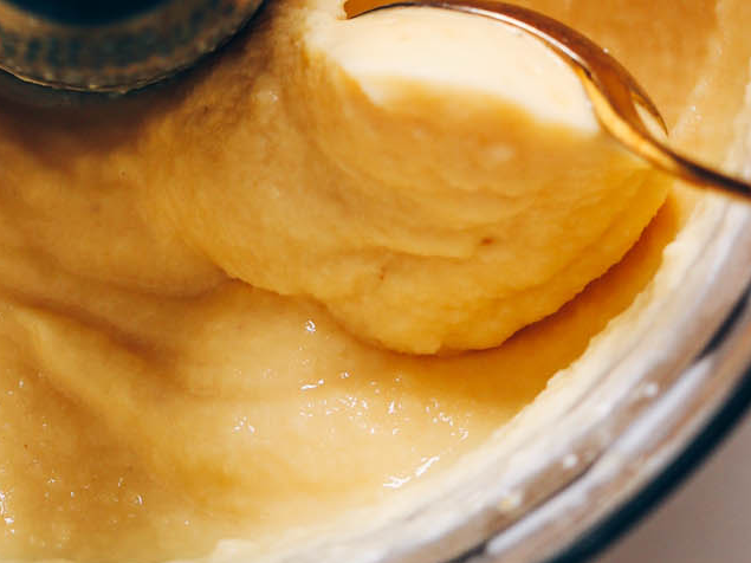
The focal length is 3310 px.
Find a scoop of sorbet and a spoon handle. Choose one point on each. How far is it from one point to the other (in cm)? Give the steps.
Scoop of sorbet: pixel (427, 182), depth ≈ 36.4 cm
Spoon handle: pixel (668, 154), depth ≈ 34.6 cm
Offset in the image plane ≈ 2.3 cm
Depth offset = 36.4 - 34.6 = 1.8 cm
Distance = √(offset in the image plane² + depth offset²) = √(2.3² + 1.8²) = 2.9 cm
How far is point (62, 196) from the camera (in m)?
0.398
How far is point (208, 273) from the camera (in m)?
0.391
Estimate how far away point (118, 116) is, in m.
0.406
